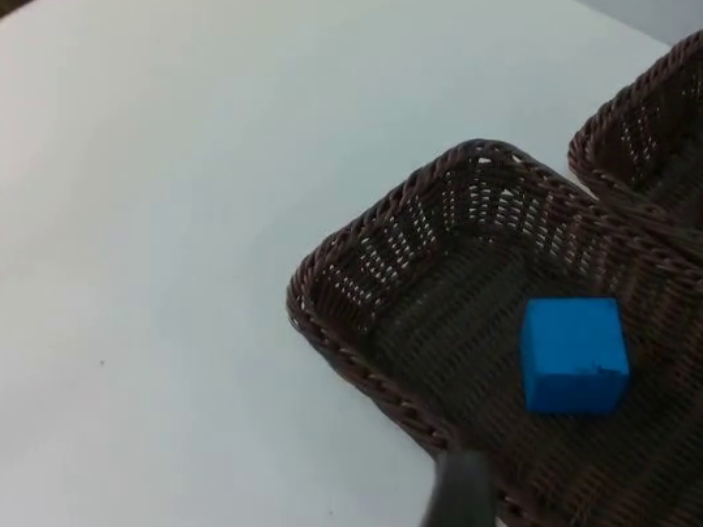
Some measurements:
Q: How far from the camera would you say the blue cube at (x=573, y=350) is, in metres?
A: 0.44 m.
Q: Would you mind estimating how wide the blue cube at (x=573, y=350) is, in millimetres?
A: 60 mm.
